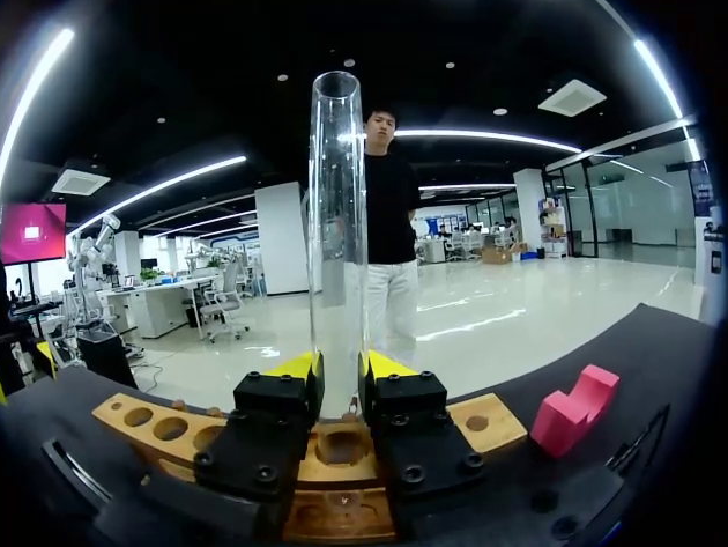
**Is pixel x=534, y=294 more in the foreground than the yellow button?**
I'd need a view that shows the yellow button, and this one doesn't.

**Estimate the real-world distance between pixel x=385, y=415 and pixel x=231, y=192. [meters] Roughly is fine. Use a full sentence.**
As the crow flies, pixel x=385, y=415 to pixel x=231, y=192 is 5.8 m.

**In this photo, does the wooden rack near x=502, y=441 lie less than 0.03 m from the point the shot was taken from?**
no

**Along the viewing direction, how far away is pixel x=173, y=352? [meters] Roughly is fine. Use a full sentence.**
Seen from the camera, pixel x=173, y=352 lies at a depth of 2.1 m.

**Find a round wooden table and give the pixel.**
No round wooden table in view, so I can't say.

